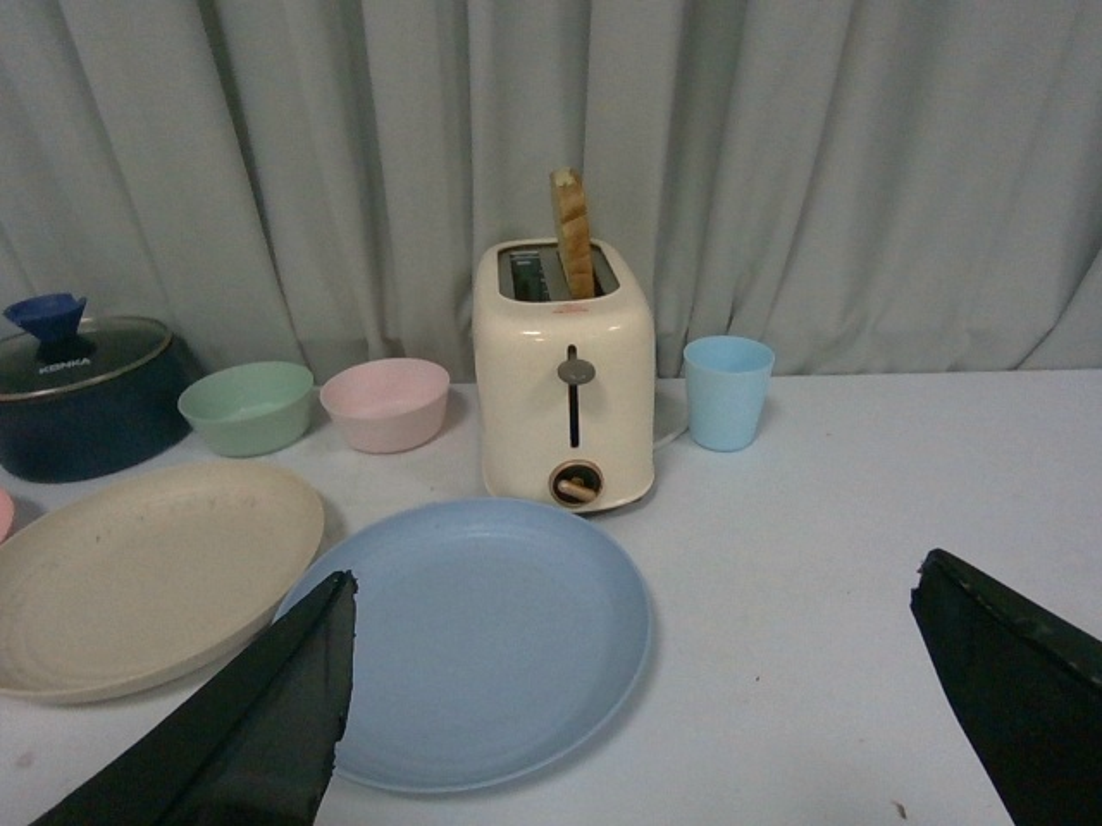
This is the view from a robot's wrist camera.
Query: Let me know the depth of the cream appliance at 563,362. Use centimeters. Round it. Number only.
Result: 44
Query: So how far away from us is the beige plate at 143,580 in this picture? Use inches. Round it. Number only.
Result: 19
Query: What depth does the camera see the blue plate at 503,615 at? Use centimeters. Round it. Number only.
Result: 43
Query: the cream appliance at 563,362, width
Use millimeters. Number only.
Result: 122
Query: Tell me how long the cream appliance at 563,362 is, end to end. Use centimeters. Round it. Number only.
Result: 18
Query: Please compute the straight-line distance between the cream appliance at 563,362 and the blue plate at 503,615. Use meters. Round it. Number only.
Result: 0.17
